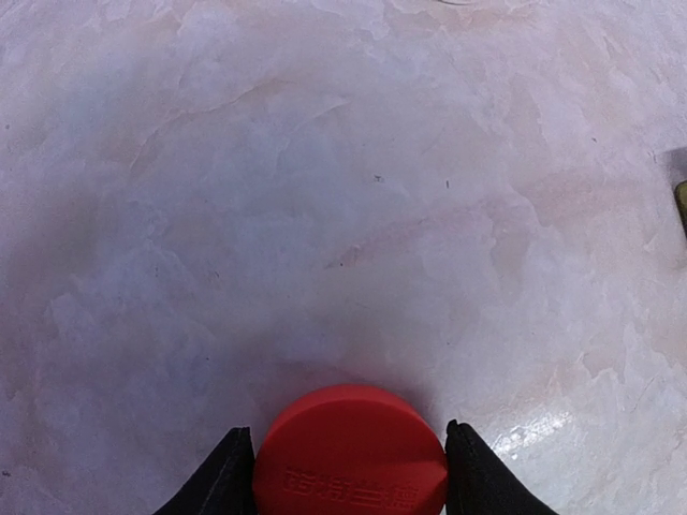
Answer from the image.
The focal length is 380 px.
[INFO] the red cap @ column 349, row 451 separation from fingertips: 13 mm.
